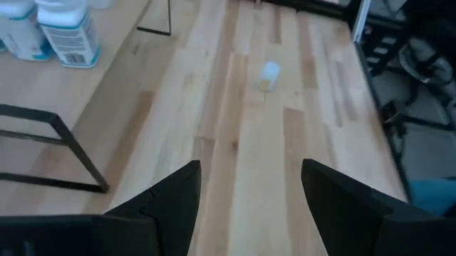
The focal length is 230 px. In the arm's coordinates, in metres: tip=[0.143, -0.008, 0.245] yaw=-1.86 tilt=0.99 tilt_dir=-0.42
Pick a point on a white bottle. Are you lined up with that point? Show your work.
White bottle: pixel (65, 20)
Where the gripper would land if lowered straight down: (201, 252)
Offset right in the picture: about -0.164 m
Offset up in the picture: about 0.169 m
Picture right, in the arm's axes = (cos(yaw), sin(yaw)) = (cos(-1.86), sin(-1.86)) = (-0.285, -0.958)
Picture up, in the arm's axes = (-sin(yaw), cos(yaw)) = (0.958, -0.285)
Move = offset right * picture right + offset up * picture up = -0.164 * (-0.285, -0.958) + 0.169 * (0.958, -0.285) = (0.209, 0.109) m
Target = tip + move = (0.143, -0.008) + (0.209, 0.109) = (0.352, 0.101) m
Distance to move = sqrt(0.209^2 + 0.109^2) = 0.236 m
Lined up (within 0.02 m)? 0.236 >= 0.02, so no
